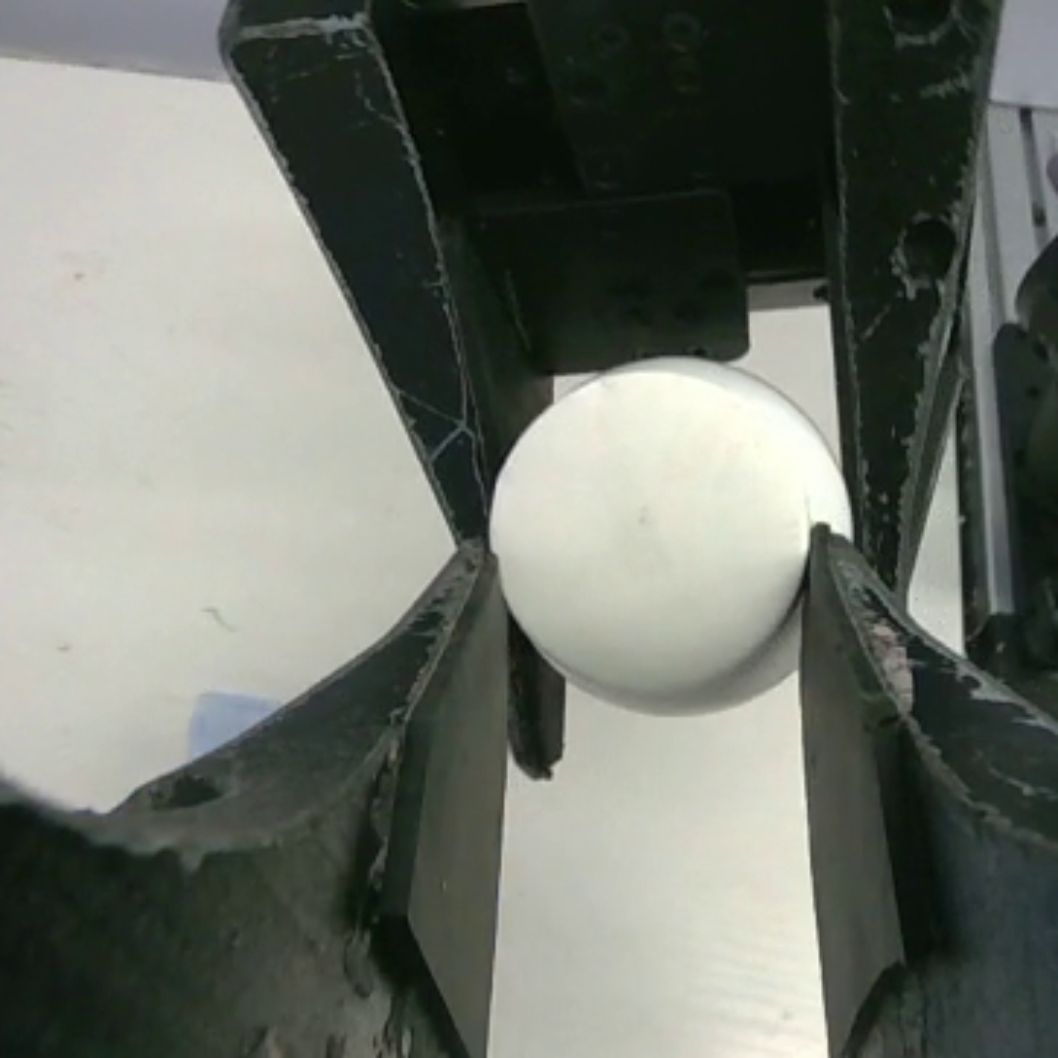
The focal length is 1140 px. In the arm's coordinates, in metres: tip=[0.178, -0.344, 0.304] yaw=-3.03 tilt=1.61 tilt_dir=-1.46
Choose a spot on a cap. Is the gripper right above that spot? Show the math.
Cap: at (665, 531)
Spot straight below the gripper: (658, 558)
Offset right in the image ≈ 0.001 m
Offset up in the image ≈ -0.005 m (measured in the arm's xy plane; from this camera angle, the point appears above the landing spot)
Image right, in the arm's axes = (cos(yaw), sin(yaw)) = (cos(-3.03), sin(-3.03)) = (-0.994, -0.111)
Image up, in the arm's axes = (-sin(yaw), cos(yaw)) = (0.111, -0.994)
Move = offset right × image right + offset up × image up = 0.001 × (-0.994, -0.111) + (-0.005) × (0.111, -0.994) = (-0.002, 0.005) m
Goal = tip + move = (0.178, -0.344) + (-0.002, 0.005) = (0.176, -0.339) m
Distance to move = √((-0.002)² + 0.005²) = 0.005 m
Lined up (within 0.02 m)? 0.005 < 0.02, so yes
